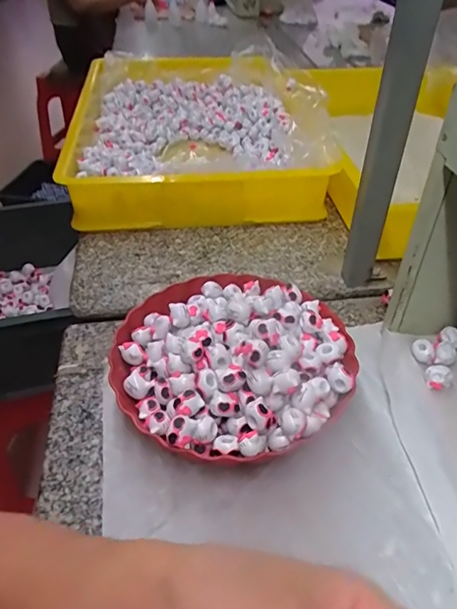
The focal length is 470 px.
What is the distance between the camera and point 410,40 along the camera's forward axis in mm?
435

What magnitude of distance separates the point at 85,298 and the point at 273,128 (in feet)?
1.632

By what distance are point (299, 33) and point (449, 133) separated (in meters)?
1.711

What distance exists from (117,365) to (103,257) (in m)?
0.243

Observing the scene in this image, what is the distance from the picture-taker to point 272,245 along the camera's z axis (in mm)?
705

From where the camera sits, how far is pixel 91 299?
0.608 metres

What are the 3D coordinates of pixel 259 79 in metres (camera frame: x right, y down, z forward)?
(0.073, -0.532, 1.114)

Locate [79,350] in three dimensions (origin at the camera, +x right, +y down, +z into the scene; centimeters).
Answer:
(-17.5, 5.4, 55.2)

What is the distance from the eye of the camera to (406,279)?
0.493m

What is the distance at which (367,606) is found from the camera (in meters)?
0.168

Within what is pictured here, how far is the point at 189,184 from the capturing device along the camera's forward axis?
2.167ft

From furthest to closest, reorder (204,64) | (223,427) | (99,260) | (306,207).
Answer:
(204,64)
(306,207)
(99,260)
(223,427)

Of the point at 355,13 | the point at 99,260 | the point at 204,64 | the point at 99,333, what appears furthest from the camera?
the point at 355,13

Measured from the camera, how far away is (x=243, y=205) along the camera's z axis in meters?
0.717

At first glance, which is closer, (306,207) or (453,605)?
(453,605)

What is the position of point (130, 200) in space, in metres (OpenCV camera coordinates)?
(-0.142, -0.151, 0.685)

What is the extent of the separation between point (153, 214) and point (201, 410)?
38.9cm

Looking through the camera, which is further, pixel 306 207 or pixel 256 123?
pixel 256 123

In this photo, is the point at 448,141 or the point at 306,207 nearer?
the point at 448,141

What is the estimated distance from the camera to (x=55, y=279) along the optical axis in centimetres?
96.9

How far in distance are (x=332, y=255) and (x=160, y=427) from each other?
0.382 metres

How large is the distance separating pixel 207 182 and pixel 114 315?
22.9cm

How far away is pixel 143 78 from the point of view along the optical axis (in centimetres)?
109.0
